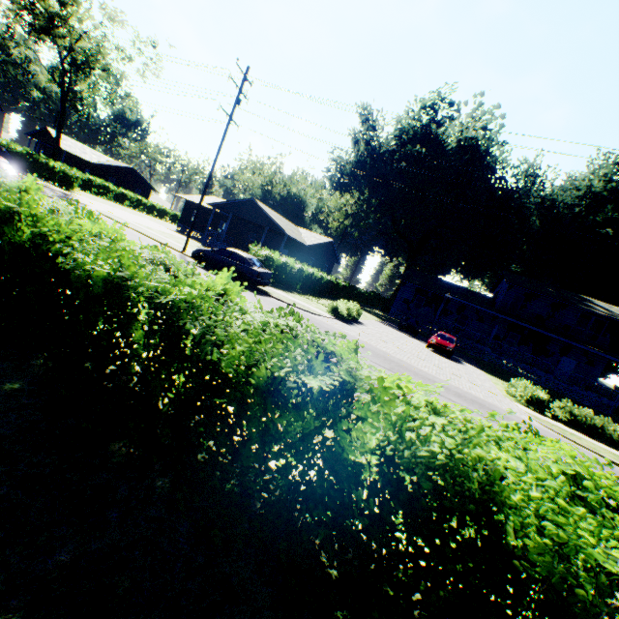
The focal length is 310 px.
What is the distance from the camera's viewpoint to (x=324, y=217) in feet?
259

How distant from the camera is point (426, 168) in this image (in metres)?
44.0

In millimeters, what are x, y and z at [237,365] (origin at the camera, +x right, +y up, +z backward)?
(-556, -429, -2389)

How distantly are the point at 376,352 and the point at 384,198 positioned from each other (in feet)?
160

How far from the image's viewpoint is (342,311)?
64.1ft

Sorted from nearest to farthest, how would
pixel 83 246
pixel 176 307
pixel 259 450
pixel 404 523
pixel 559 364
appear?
1. pixel 404 523
2. pixel 259 450
3. pixel 176 307
4. pixel 83 246
5. pixel 559 364

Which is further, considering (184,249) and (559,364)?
(559,364)

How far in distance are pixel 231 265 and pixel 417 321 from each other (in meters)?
22.2

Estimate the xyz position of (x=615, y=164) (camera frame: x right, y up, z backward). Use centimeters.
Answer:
(4429, 2092, -4478)

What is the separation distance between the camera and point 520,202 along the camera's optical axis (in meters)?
36.4

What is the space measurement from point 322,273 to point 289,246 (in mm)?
6673

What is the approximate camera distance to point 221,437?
7.82ft

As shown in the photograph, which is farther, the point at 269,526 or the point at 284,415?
the point at 269,526

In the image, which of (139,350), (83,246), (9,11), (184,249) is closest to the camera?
(139,350)

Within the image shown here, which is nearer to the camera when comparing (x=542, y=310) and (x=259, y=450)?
(x=259, y=450)

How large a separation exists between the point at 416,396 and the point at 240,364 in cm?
138

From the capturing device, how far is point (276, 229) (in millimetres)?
31547

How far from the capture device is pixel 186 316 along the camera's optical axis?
273 cm

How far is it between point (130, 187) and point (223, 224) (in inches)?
834

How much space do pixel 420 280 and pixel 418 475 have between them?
37.1m

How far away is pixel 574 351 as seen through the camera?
98.5ft

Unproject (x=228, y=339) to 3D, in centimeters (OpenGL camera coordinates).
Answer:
(-67, -25, -255)

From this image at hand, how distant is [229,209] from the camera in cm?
3394
